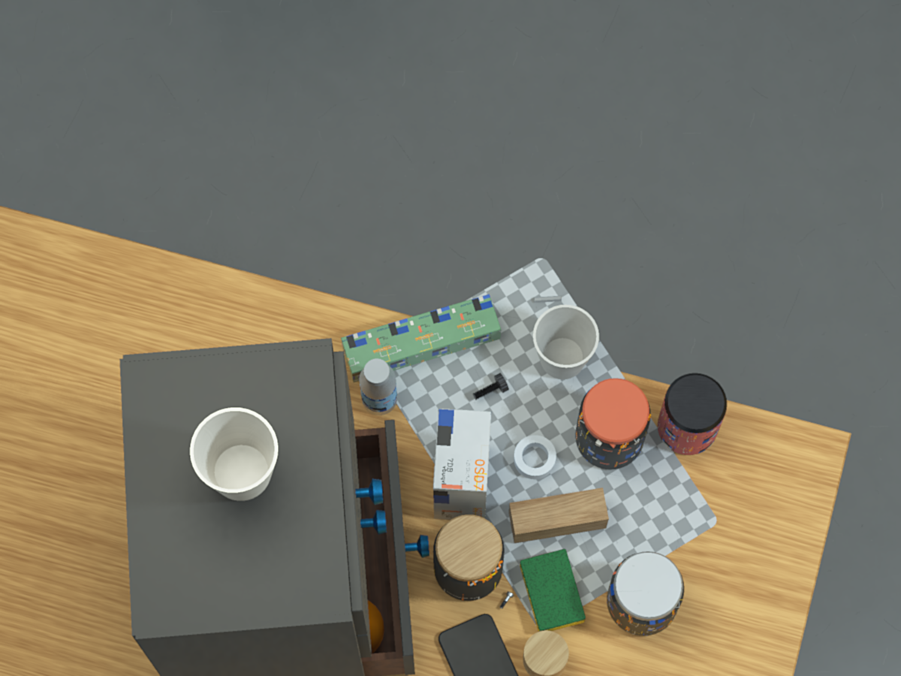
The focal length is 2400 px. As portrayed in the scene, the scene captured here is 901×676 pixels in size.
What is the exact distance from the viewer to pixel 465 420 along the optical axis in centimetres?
277.0

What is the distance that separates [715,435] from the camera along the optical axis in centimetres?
287.1

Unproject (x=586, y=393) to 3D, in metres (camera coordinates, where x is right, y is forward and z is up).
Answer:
(0.161, 2.832, -0.065)

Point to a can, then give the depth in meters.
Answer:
[691, 414], 2.819 meters

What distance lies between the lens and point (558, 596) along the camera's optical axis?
9.323ft

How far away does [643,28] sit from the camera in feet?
12.67

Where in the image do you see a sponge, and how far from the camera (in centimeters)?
(552, 590), 284.4 centimeters

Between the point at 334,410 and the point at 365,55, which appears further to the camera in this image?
the point at 365,55

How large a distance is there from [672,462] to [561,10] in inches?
46.30

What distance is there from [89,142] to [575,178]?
77.1 centimetres

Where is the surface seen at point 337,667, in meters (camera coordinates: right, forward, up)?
(-0.126, 2.671, -0.366)

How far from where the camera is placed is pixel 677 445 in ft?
9.46

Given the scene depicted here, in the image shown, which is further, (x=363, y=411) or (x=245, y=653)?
(x=363, y=411)

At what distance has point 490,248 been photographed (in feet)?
12.30

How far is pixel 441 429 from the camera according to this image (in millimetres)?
2767

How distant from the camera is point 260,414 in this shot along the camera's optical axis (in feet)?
8.16

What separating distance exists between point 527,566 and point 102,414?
553 mm

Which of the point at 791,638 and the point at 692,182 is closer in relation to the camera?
the point at 791,638

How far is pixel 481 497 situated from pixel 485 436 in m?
0.07
